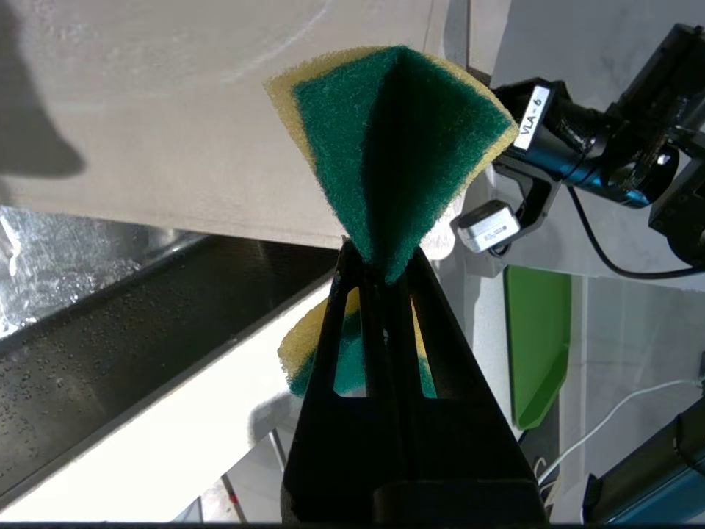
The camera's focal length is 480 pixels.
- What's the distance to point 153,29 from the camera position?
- Roughly 30.3 cm.
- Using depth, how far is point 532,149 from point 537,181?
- Roughly 3.9 cm.
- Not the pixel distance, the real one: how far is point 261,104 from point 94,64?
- Roughly 10.9 cm.
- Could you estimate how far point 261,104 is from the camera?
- Roughly 31.6 cm.
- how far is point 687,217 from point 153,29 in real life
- Roughly 39.3 cm.
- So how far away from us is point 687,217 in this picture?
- Roughly 35.4 cm.
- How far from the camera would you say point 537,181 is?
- Roughly 36.9 cm.
